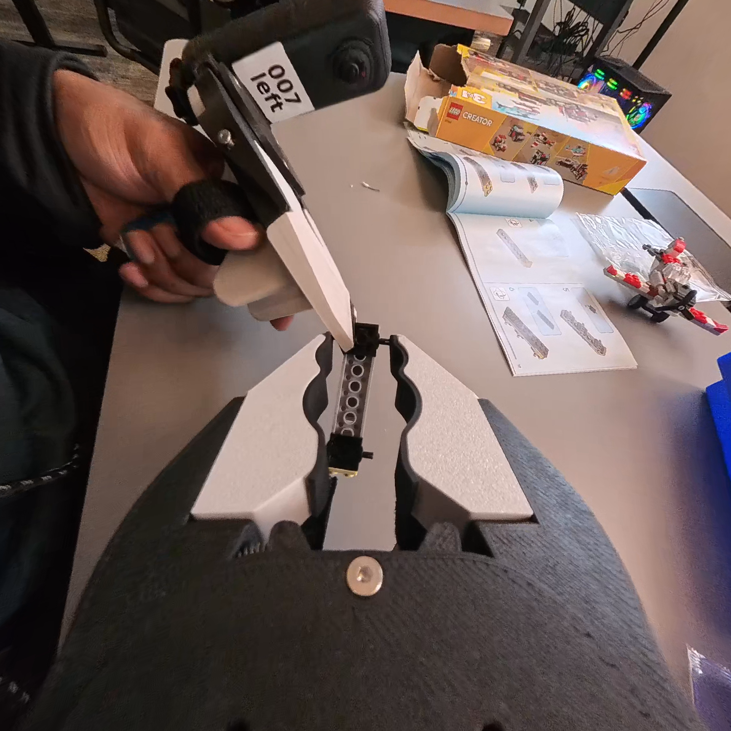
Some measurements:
### Farther one, the built red-and-white plane at (668, 284) or the black block at (345, 450)? Answer in JSON.
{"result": "built red-and-white plane"}

### Find the depth of the long grey beam at (354, 389). Report lengths in centimeters. Answer in JSON.
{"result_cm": 14.8}

### Determine whether the yellow box at (534, 134) or the grey table at (395, 237) is closer to the camera. Answer in JSON.
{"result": "grey table"}

### Of the open booklet at (534, 284) and pixel (417, 132), which has the smaller depth? Answer in JSON.
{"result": "open booklet at (534, 284)"}

### Could you check if pixel (280, 316) is closer to the camera than 40 centimetres? Answer in JSON.
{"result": true}

### Please estimate how far the grey table at (395, 237) lies from the yellow box at (534, 134). Report lengths in centimeters. Answer in JSON.
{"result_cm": 25.7}

